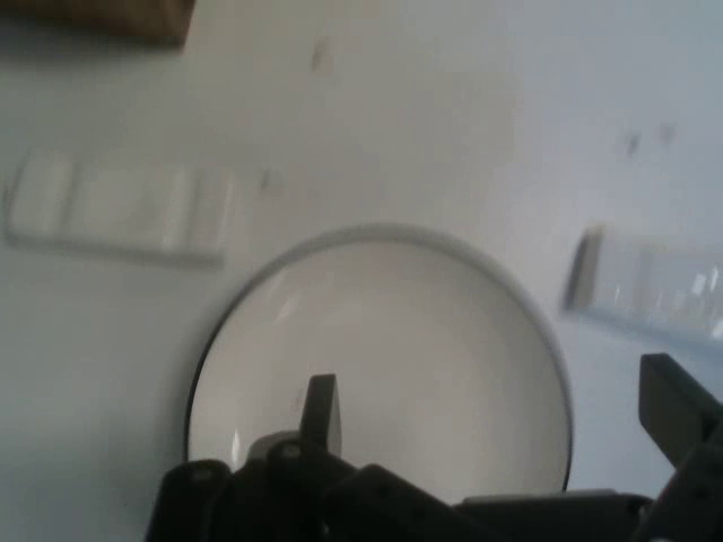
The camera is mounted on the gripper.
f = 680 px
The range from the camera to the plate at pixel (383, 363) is 35.9 cm.
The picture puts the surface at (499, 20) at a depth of 38.5 cm.
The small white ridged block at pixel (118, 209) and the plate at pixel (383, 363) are 16.0 cm apart.
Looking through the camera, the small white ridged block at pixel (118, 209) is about 35.9 cm away.
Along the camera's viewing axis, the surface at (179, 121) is 37.1 cm out.
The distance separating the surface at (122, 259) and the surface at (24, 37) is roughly 13.2 cm.
